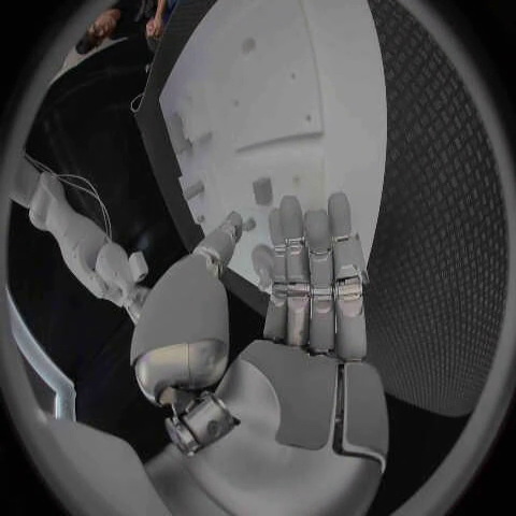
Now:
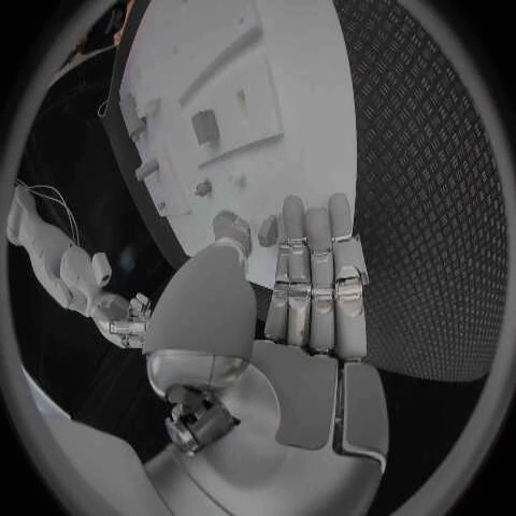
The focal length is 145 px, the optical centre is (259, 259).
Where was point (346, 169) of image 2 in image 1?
[363, 251]
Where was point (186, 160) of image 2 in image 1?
[234, 195]
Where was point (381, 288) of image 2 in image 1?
[377, 327]
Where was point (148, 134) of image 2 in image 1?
[193, 155]
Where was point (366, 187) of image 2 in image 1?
[375, 262]
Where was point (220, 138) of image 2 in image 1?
[273, 199]
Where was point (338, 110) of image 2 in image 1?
[366, 212]
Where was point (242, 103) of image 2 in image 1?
[296, 183]
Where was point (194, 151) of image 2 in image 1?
[243, 192]
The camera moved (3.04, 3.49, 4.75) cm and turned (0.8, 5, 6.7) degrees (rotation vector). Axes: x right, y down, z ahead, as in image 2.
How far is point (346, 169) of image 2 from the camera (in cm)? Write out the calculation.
In image 1: (363, 251)
Lens distortion: too large to triangulate
Depth by eye ≈ 8.4 cm
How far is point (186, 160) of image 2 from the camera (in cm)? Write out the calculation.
In image 1: (234, 195)
Lens distortion: too large to triangulate
Depth by eye ≈ 15.8 cm
